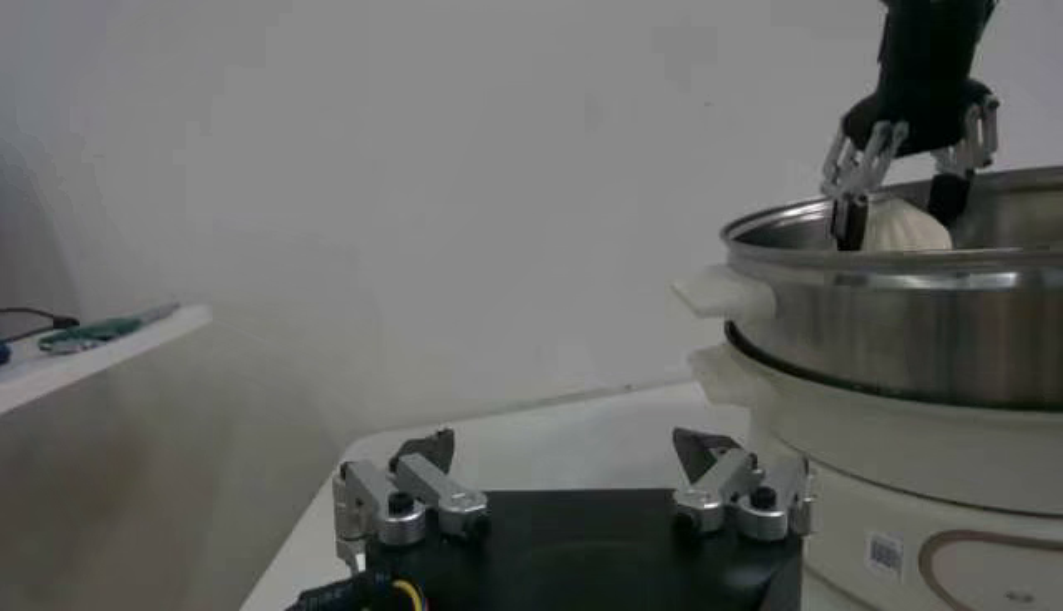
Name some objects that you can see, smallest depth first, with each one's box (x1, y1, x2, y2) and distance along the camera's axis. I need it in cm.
- stainless steel steamer pot: [676, 168, 1063, 412], 23.6 cm
- white shelf: [0, 306, 213, 415], 38.4 cm

